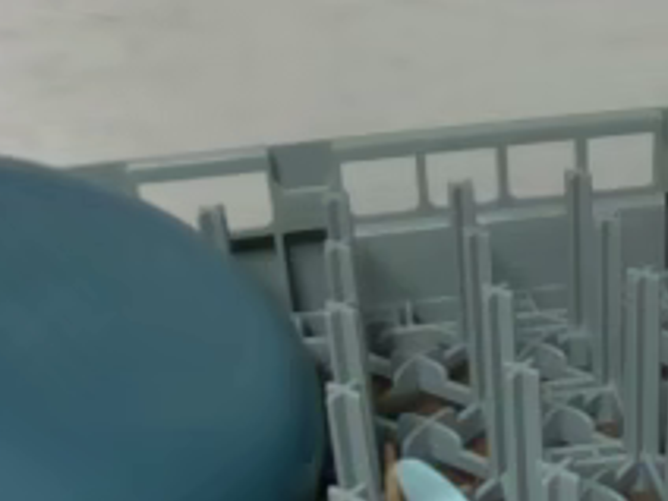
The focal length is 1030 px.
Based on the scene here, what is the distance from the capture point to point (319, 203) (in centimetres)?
50.6

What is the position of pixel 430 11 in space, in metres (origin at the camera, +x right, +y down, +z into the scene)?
(0.054, -0.127, 0.563)

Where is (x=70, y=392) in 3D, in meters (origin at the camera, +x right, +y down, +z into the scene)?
(-0.069, 0.039, 0.288)

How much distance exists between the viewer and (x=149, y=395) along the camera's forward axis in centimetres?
29.8

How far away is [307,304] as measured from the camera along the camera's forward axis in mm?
524

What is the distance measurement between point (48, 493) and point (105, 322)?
6.7cm

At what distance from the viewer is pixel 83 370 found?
11.70 inches

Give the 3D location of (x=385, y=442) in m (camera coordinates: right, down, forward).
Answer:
(0.022, 0.080, 0.421)

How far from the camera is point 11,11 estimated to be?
59.4 cm

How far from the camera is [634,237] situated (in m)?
0.501

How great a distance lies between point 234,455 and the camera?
0.974ft

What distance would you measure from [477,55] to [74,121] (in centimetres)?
22.8

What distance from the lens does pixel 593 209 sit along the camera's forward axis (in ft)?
1.607

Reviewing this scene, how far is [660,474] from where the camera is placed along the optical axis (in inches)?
14.28

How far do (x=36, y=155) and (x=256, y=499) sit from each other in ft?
1.239
